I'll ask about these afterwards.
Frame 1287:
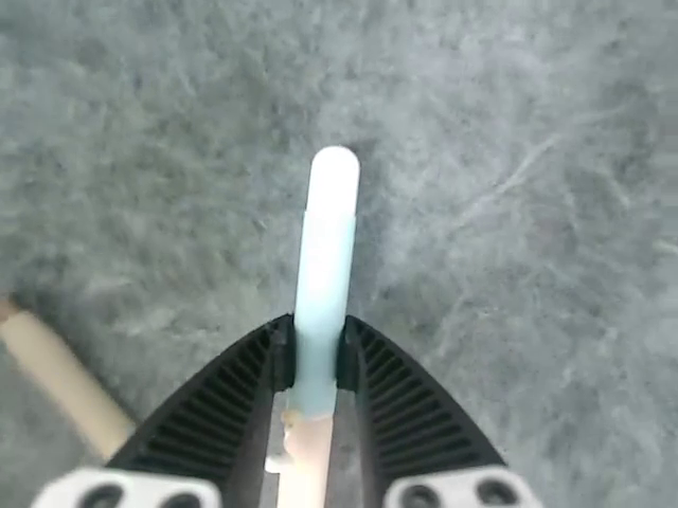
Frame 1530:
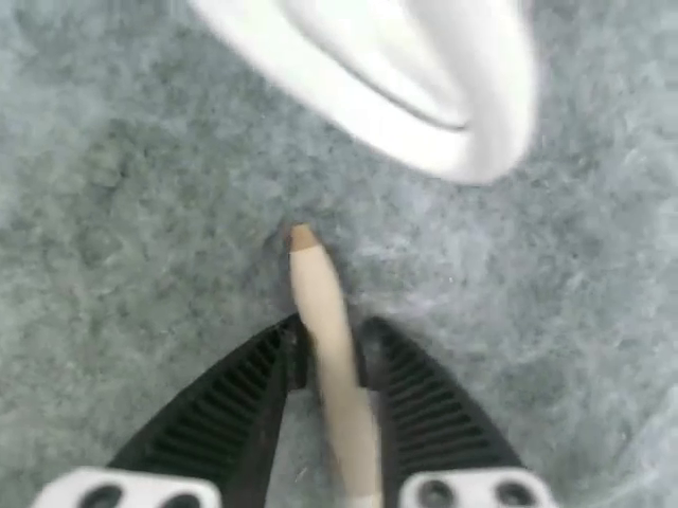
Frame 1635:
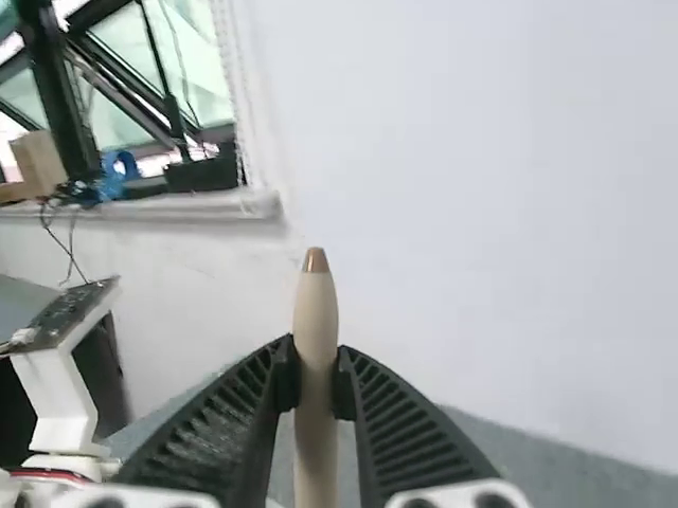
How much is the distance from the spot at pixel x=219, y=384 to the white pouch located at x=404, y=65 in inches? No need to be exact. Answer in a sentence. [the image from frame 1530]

The estimated distance from the white pouch located at x=404, y=65 to the spot at pixel x=219, y=384 is 4 inches.

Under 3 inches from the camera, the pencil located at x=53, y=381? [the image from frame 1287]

no

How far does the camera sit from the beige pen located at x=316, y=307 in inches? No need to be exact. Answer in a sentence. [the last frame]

The beige pen located at x=316, y=307 appears at a camera distance of 5 inches.

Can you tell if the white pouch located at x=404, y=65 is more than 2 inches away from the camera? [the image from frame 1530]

yes

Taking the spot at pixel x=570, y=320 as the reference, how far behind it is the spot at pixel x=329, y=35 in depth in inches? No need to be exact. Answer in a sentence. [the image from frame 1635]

From the camera, the spot at pixel x=329, y=35 is more distant than the spot at pixel x=570, y=320 by 3 inches.

